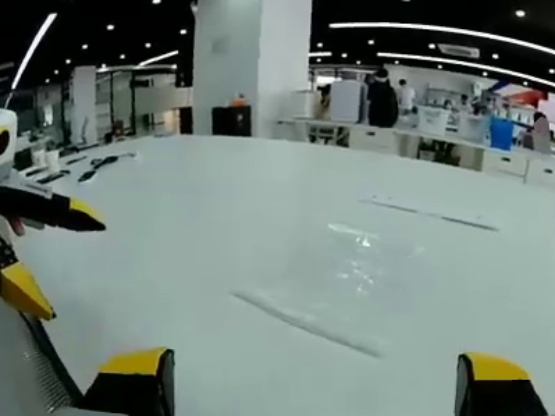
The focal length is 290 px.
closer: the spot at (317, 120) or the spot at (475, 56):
the spot at (317, 120)
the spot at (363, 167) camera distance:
93cm
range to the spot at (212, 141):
146cm
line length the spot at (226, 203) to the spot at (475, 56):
648cm
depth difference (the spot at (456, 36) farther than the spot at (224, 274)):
381cm
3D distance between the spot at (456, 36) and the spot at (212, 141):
547cm
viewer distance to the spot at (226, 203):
60cm
